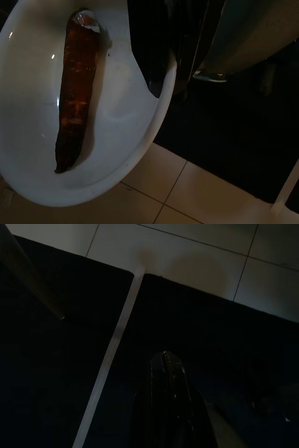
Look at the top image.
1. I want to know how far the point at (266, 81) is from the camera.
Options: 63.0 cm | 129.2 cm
63.0 cm
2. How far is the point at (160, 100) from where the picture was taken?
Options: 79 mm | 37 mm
79 mm
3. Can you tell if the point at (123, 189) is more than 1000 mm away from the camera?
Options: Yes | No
No
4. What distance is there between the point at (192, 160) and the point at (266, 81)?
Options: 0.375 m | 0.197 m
0.375 m
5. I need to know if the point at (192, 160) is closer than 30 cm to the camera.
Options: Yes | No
No
